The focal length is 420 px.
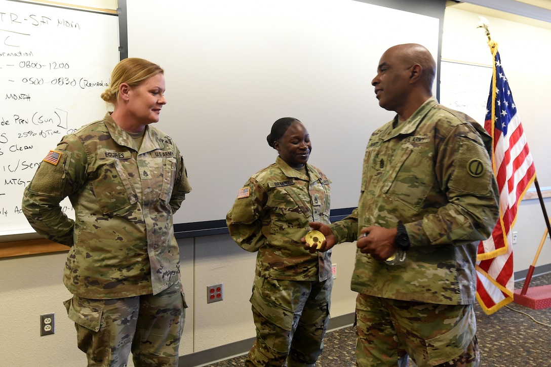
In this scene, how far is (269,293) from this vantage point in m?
1.90

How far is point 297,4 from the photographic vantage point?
9.11 feet

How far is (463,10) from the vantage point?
148 inches

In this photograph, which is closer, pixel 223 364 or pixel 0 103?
pixel 0 103

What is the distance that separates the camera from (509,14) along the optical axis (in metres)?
3.89

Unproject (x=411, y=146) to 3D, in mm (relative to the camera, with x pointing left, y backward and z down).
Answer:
(-439, -1355, -121)

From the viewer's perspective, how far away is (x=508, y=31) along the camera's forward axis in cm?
411

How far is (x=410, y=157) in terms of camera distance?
1.35 metres

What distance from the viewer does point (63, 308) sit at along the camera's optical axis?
219 centimetres

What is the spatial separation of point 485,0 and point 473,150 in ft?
9.82

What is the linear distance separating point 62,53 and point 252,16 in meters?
1.12

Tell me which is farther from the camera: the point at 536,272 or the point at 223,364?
the point at 536,272

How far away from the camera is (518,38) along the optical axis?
13.8 ft

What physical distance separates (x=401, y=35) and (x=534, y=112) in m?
2.05

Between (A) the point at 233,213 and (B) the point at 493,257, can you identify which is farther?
(B) the point at 493,257

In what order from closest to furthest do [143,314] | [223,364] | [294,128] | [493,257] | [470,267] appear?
1. [470,267]
2. [143,314]
3. [294,128]
4. [223,364]
5. [493,257]

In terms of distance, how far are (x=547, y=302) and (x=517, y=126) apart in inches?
63.6

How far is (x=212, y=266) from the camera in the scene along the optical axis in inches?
103

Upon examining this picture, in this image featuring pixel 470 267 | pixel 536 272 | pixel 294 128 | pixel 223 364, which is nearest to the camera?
pixel 470 267

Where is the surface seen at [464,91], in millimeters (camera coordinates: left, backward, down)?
(-1732, -3848, -840)

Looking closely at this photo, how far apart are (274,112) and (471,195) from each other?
1692 millimetres

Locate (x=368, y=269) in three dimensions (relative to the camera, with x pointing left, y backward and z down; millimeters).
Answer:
(-319, -1436, 292)

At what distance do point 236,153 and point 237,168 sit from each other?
0.10 metres
